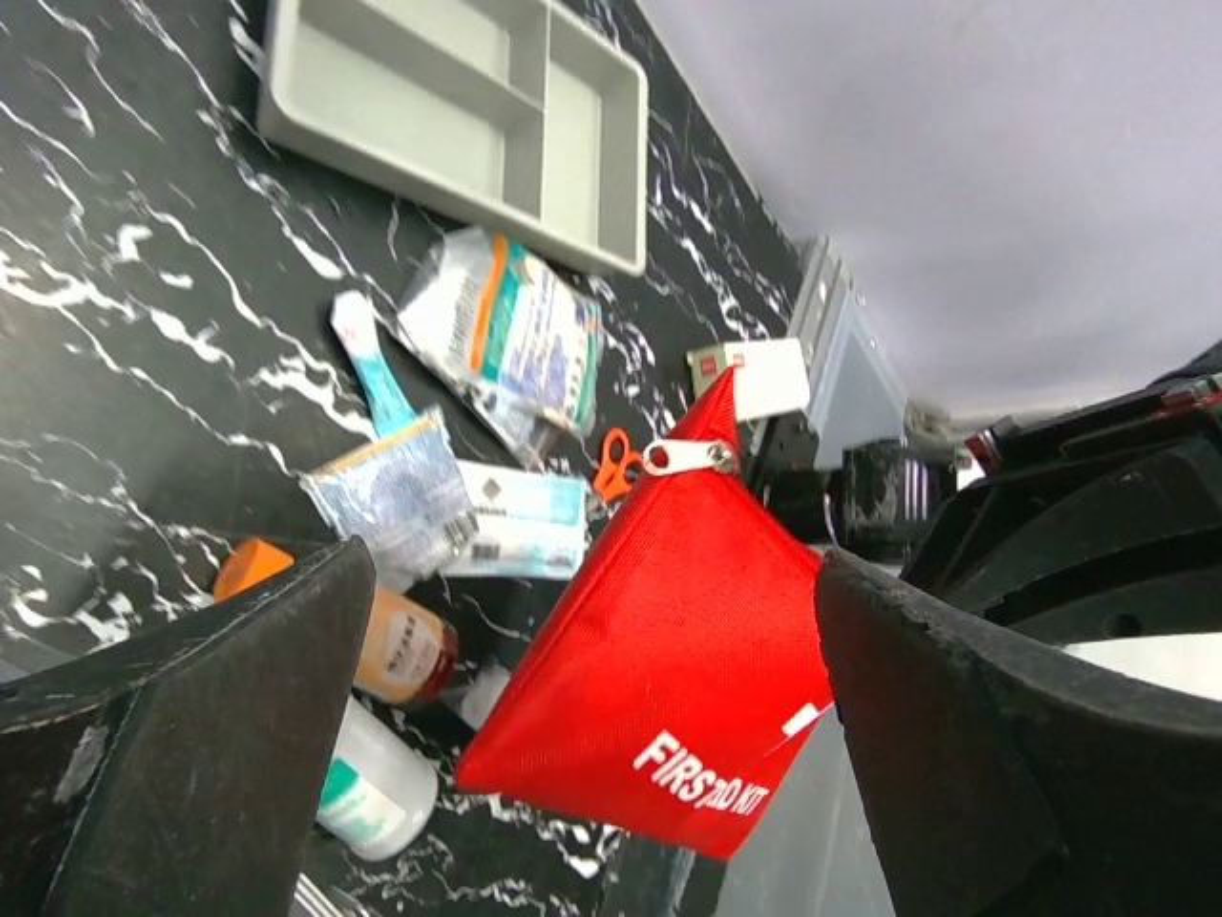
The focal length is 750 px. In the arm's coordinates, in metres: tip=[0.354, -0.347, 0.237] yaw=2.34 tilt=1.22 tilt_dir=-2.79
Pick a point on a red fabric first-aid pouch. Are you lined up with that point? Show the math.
Red fabric first-aid pouch: pixel (655, 715)
Spot straight below the gripper: (186, 568)
Offset right in the image ~ 0.057 m
Offset up in the image ~ -0.039 m
Image right, in the arm's axes = (cos(yaw), sin(yaw)) = (cos(2.34), sin(2.34)) = (-0.696, 0.718)
Image up, in the arm's axes = (-sin(yaw), cos(yaw)) = (-0.718, -0.696)
Move = offset right * image right + offset up * image up = 0.057 * (-0.696, 0.718) + (-0.039) * (-0.718, -0.696) = (-0.012, 0.068) m
Target = tip + move = (0.354, -0.347) + (-0.012, 0.068) = (0.342, -0.279) m
Distance to move = sqrt((-0.012)**2 + 0.068**2) = 0.069 m
Lined up (within 0.02 m)? 0.069 >= 0.02, so no
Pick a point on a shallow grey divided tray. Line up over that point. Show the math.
Shallow grey divided tray: pixel (493, 113)
Spot straight below the gripper: (186, 568)
Offset right in the image ~ 0.132 m
Offset up in the image ~ 0.254 m
Image right, in the arm's axes = (cos(yaw), sin(yaw)) = (cos(2.34), sin(2.34)) = (-0.696, 0.718)
Image up, in the arm's axes = (-sin(yaw), cos(yaw)) = (-0.718, -0.696)
Move = offset right * image right + offset up * image up = 0.132 * (-0.696, 0.718) + 0.254 * (-0.718, -0.696) = (-0.274, -0.082) m
Target = tip + move = (0.354, -0.347) + (-0.274, -0.082) = (0.080, -0.429) m
Distance to move = sqrt((-0.274)**2 + (-0.082)**2) = 0.286 m
Lined up already (within 0.02 m)? 0.286 >= 0.02, so no
